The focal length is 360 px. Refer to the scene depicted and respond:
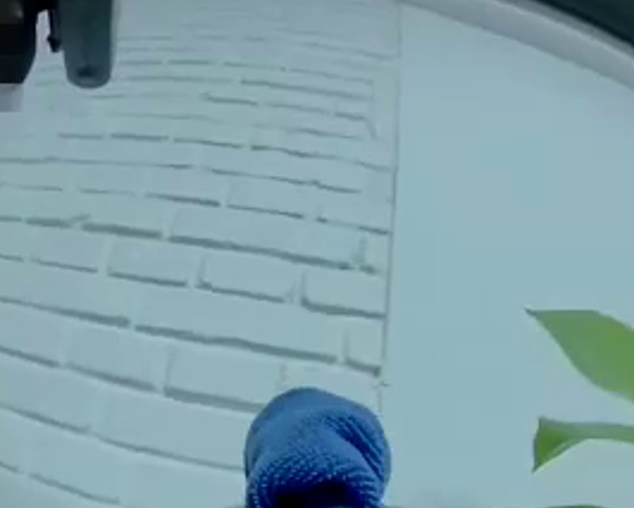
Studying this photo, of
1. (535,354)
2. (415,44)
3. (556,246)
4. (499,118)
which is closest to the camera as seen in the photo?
(535,354)

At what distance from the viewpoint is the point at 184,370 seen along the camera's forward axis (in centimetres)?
38.1

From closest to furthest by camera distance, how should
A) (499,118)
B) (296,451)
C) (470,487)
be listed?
(296,451)
(470,487)
(499,118)

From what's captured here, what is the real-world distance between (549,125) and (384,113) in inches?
15.79

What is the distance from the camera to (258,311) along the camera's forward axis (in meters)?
0.429

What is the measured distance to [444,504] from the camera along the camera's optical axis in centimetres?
31.0

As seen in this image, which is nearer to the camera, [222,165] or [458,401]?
[458,401]

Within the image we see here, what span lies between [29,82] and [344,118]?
766 millimetres

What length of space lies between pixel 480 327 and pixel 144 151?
0.585 meters

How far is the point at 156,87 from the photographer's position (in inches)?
27.37

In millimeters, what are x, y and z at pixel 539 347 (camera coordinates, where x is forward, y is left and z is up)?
(423, -300, -115)

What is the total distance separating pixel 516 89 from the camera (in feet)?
2.655

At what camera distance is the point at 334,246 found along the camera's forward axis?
0.488 meters

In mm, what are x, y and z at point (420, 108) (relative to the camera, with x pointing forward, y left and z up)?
(697, -201, 293)

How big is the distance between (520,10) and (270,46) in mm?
830

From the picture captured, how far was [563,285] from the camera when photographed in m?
0.486

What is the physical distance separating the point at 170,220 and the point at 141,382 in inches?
9.13

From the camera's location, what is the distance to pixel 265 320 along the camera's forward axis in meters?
0.422

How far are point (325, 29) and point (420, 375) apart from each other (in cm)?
86.4

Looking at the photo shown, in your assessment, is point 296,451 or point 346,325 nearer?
point 296,451

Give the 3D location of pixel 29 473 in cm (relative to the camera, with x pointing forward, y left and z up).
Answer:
(29.9, 33.4, -23.2)

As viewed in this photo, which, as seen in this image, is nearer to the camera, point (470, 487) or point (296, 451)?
point (296, 451)

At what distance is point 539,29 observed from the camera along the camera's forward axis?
3.297 ft
